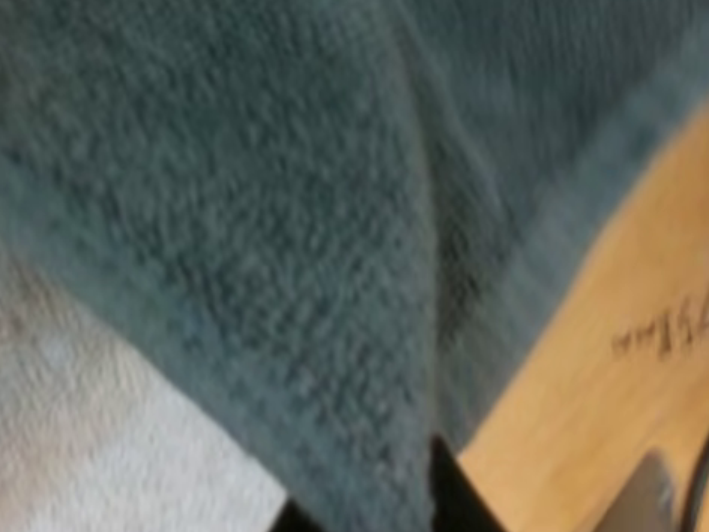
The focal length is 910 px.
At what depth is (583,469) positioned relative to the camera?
321 mm

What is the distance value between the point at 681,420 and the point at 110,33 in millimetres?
303

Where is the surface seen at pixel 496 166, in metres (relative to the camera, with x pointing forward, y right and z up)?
(0.173, 0.027, 0.019)

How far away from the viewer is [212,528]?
0.749 ft

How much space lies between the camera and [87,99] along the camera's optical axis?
0.104m

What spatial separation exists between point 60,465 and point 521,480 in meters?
0.156

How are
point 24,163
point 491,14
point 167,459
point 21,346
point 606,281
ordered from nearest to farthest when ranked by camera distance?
point 24,163 < point 491,14 < point 21,346 < point 167,459 < point 606,281

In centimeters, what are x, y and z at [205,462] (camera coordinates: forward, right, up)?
(22.5, -3.7, -4.8)

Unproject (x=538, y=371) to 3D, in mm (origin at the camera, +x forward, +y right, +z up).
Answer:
(297, 59, -34)

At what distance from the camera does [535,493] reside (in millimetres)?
305

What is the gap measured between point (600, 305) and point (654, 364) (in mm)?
42

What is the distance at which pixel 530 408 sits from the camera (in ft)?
0.973

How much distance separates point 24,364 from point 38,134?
108 mm

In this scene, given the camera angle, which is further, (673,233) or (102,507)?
(673,233)

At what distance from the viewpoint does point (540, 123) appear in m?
0.179

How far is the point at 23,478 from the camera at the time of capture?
0.647 feet

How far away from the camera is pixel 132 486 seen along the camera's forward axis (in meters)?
0.214

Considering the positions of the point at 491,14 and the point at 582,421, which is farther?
the point at 582,421

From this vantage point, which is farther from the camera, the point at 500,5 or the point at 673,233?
the point at 673,233

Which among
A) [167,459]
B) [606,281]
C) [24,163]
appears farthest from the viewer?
[606,281]

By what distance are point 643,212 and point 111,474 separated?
0.669 ft

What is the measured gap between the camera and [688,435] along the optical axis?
361 mm

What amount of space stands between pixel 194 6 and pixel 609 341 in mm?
238
